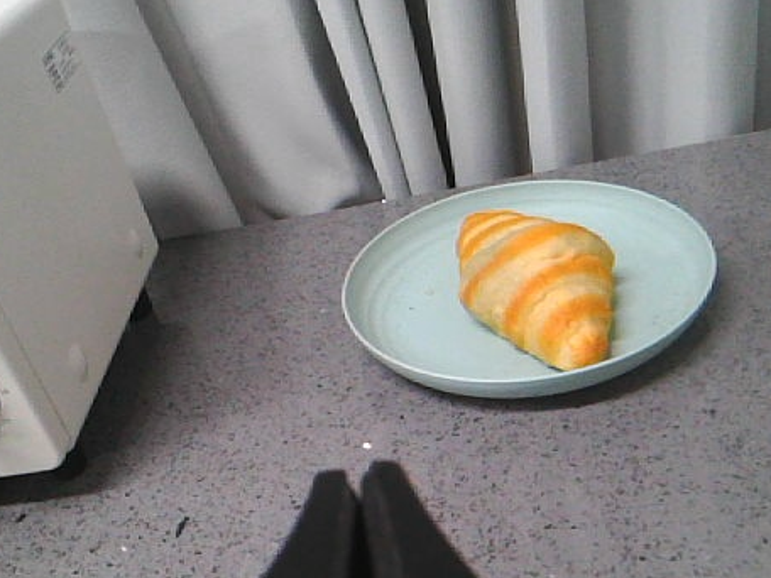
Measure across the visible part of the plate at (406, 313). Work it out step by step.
Actual span ≈ 19.7 cm
Opposite edges: (342, 300), (713, 278)
Span in the image = √((713 − 342)² + (300 − 278)²) = 372 px
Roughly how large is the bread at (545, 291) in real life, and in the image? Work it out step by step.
Actual span ≈ 7.8 cm
Opposite edges: (462, 280), (613, 300)
Span in the image = √((613 − 462)² + (300 − 280)²) = 152 px
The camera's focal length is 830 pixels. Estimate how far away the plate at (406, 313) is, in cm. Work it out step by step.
Distance = focal length × actual span ÷ span in the image = 830 × 19.7 ÷ 372 = 44.0 cm
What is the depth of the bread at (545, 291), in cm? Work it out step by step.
Distance = focal length × actual span ÷ span in the image = 830 × 7.8 ÷ 152 = 42.6 cm
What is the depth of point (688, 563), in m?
0.316
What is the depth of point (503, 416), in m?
0.403
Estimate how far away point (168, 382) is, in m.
0.485
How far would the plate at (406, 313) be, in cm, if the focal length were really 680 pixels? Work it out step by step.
Distance = focal length × actual span ÷ span in the image = 680 × 19.7 ÷ 372 = 36.0 cm
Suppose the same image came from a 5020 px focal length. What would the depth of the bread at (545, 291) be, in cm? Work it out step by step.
Distance = focal length × actual span ÷ span in the image = 5020 × 7.8 ÷ 152 = 257.6 cm
